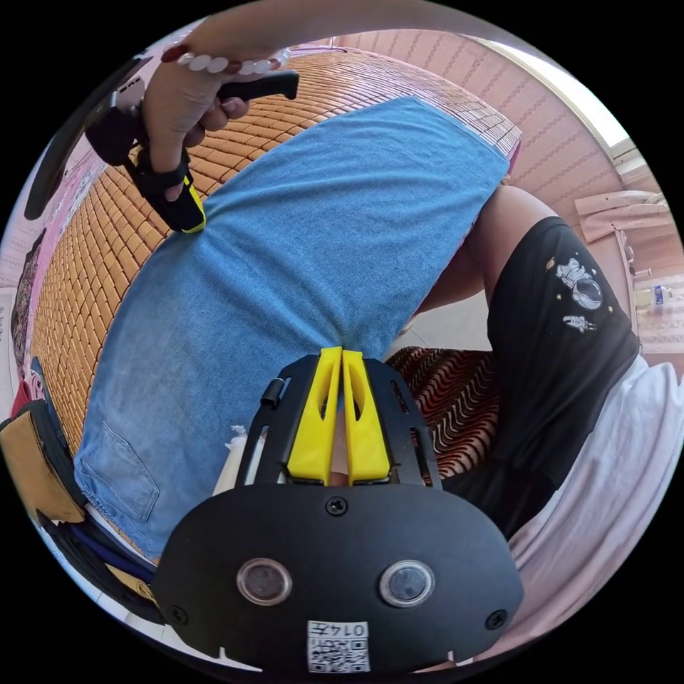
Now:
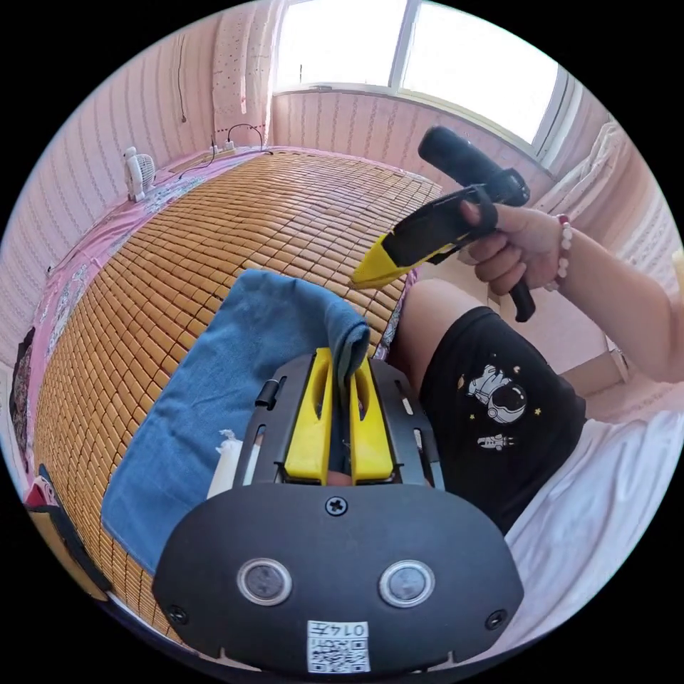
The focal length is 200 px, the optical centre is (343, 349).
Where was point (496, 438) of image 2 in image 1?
[580, 319]
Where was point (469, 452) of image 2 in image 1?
[556, 326]
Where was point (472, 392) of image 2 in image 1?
[559, 275]
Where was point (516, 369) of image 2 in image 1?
[594, 271]
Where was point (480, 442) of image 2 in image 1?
[566, 320]
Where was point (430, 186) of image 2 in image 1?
[511, 126]
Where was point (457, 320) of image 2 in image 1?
[546, 219]
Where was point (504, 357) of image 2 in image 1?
[584, 259]
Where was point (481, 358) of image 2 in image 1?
[567, 251]
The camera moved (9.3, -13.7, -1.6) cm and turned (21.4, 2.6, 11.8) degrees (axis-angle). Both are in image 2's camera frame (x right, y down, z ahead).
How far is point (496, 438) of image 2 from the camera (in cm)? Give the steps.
Same point in image 1: (580, 319)
Lens distortion: too large to triangulate
Depth ~ 17.2 cm
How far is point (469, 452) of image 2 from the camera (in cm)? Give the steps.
Same point in image 1: (556, 326)
Lens distortion: too large to triangulate
Depth ~ 19.1 cm
